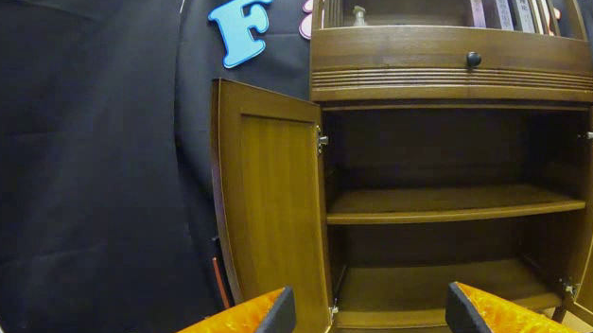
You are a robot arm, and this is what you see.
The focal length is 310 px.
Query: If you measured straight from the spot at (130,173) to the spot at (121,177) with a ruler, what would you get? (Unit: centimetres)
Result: Roughly 4 centimetres.
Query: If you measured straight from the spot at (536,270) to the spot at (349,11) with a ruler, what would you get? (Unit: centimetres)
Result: Roughly 101 centimetres.
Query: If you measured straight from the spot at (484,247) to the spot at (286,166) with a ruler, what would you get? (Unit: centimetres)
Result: Roughly 74 centimetres.
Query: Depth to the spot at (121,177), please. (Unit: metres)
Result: The camera is 0.80 metres from the spot at (121,177).
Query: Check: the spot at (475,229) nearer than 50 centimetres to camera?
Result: no
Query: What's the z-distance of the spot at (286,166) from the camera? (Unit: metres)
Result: Approximately 0.38 metres.
